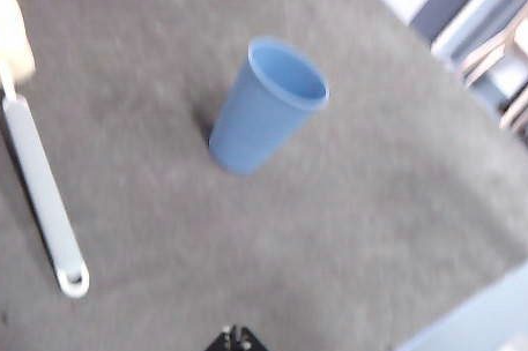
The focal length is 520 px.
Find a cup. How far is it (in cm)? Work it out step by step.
Pixel: (267, 106)
Edge pixels: (243, 174), (298, 51)
Size in pixels = sqrt((298 - 243)**2 + (174 - 51)**2) = 135 px
Physical size ~ 12.7 cm
Distance from the camera = focal length * physical size / size in pixels = 520 * 12.7 / 135 = 48.9 cm
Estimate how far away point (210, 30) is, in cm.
66.6
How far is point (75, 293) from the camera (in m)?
0.357
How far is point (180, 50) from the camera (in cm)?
60.3
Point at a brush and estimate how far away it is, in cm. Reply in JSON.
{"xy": [19, 122], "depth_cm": 39.4}
